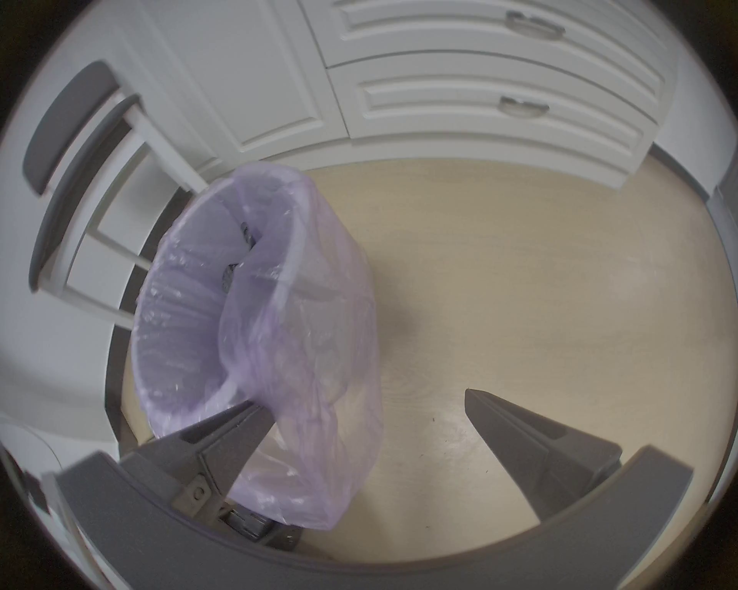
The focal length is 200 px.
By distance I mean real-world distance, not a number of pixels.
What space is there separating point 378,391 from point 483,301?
0.716 feet

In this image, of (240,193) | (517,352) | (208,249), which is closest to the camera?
(240,193)

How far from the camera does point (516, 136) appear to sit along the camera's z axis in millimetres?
309

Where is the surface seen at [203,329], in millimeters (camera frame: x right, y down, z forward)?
(-206, 42, 203)

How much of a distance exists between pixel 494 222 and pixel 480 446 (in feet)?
1.272

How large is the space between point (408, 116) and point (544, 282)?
0.437 m

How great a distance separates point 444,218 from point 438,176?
0.443 feet

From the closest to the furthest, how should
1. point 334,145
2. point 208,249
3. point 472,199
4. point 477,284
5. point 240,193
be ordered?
point 240,193 < point 208,249 < point 477,284 < point 472,199 < point 334,145

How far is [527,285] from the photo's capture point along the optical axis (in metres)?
0.284

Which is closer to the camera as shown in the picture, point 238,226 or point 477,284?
point 238,226

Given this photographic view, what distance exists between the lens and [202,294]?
0.663ft

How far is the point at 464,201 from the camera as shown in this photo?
373 mm

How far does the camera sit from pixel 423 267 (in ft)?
1.126

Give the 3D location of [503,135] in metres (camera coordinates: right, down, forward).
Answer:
(0.305, -0.364, 0.320)

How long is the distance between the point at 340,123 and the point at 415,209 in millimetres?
286

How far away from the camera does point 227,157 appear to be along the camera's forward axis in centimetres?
48.4

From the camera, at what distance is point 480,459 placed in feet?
0.694

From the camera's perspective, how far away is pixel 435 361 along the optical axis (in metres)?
0.282

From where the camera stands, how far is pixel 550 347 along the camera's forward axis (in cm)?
24.0

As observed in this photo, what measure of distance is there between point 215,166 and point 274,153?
268 millimetres

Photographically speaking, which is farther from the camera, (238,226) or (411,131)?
(411,131)

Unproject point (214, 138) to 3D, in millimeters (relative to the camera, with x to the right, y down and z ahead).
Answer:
(-470, -479, 408)

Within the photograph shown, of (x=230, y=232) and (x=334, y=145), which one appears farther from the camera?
(x=334, y=145)
